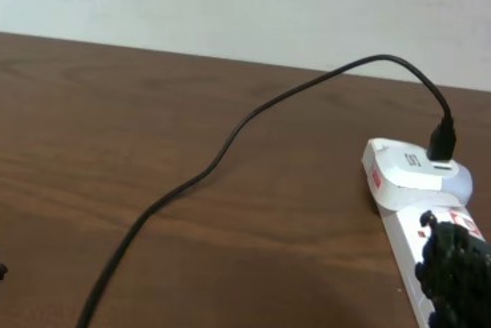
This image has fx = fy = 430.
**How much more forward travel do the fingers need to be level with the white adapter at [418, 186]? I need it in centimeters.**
Close to 19.1 cm.

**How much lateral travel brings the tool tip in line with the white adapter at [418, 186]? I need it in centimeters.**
16.1 cm to the right, more or less.

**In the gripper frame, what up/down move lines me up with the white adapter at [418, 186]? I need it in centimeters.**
It's 10.3 cm down in the gripper's frame.

